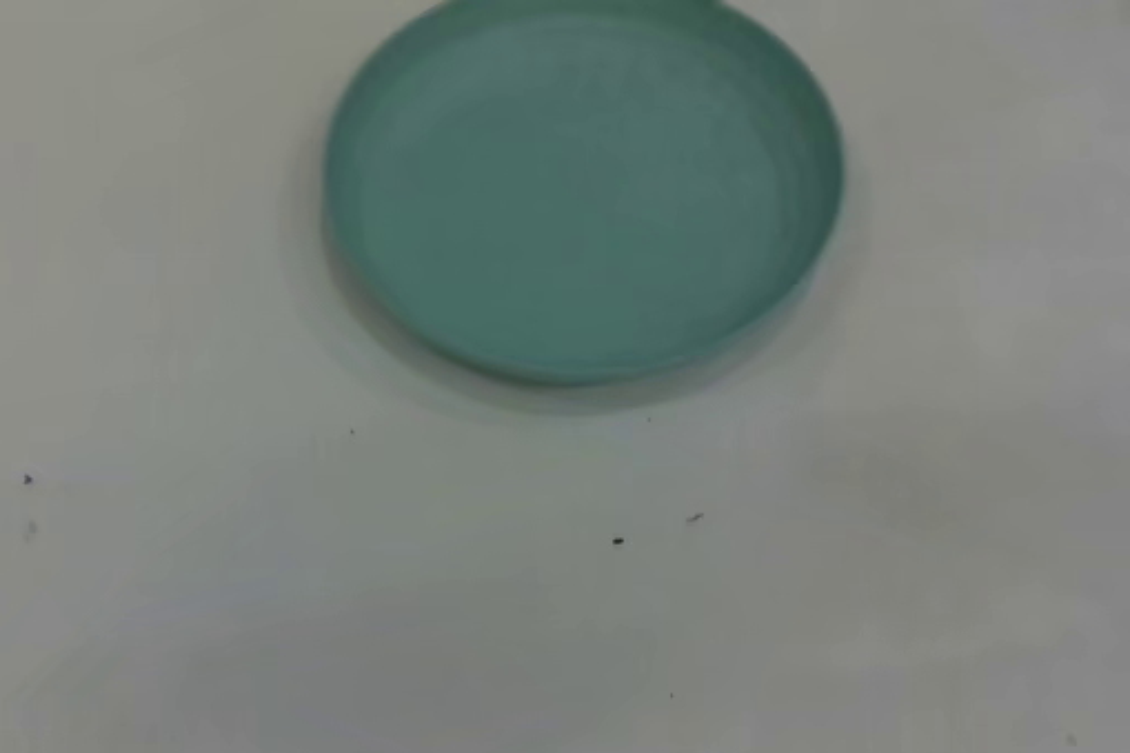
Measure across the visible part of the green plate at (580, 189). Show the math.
Actual size ≈ 19.5 cm
Edges: (325, 192), (840, 192)
Apparent size = 840 − 325 = 515 px
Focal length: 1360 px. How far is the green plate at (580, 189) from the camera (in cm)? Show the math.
Depth = focal length × actual size ÷ apparent size = 1360 × 19.5 ÷ 515 = 51.5 cm
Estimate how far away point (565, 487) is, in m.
0.481
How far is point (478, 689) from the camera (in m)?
0.449
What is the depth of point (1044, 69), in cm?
55.5
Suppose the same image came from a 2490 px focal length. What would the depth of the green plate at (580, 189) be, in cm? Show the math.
Depth = focal length × actual size ÷ apparent size = 2490 × 19.5 ÷ 515 = 94.3 cm
